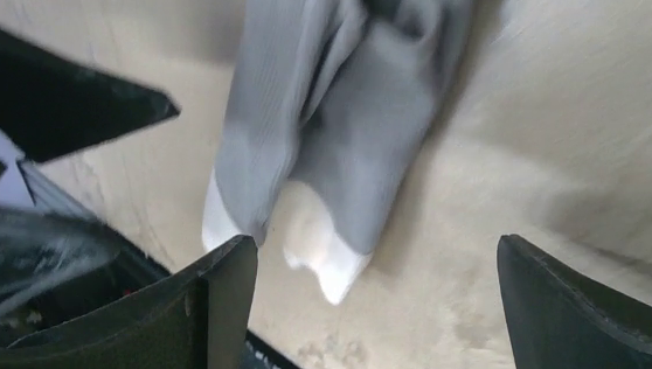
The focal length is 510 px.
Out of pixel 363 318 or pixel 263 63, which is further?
pixel 363 318

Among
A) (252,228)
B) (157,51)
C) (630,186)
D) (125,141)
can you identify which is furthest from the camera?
(125,141)

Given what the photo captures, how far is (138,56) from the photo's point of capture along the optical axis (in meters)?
0.32

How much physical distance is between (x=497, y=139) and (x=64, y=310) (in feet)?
1.55

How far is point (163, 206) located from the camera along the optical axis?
0.40 metres

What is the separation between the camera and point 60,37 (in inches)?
16.34

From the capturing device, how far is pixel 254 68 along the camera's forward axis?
0.18 metres

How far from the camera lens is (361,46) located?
15.9 centimetres

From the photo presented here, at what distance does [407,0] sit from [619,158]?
74 mm

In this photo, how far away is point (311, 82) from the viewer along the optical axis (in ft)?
0.55

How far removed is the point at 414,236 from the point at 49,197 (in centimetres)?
63.3

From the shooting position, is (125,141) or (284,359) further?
(125,141)

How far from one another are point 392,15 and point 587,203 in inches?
3.11

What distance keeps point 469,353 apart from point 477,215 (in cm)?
6.6

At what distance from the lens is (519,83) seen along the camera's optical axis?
138 millimetres

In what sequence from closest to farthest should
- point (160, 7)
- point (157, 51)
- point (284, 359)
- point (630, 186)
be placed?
point (630, 186), point (160, 7), point (157, 51), point (284, 359)

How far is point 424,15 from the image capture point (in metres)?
0.14

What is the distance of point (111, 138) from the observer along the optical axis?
0.23 metres

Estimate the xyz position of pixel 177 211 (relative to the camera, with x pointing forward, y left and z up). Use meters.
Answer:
(0.378, 0.106, -0.020)

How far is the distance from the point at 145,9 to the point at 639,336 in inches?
11.41

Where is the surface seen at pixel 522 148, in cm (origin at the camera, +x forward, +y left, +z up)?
(14.5, -5.8, 1.1)

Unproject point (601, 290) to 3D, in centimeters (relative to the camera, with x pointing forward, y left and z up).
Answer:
(9.4, -5.4, -2.1)
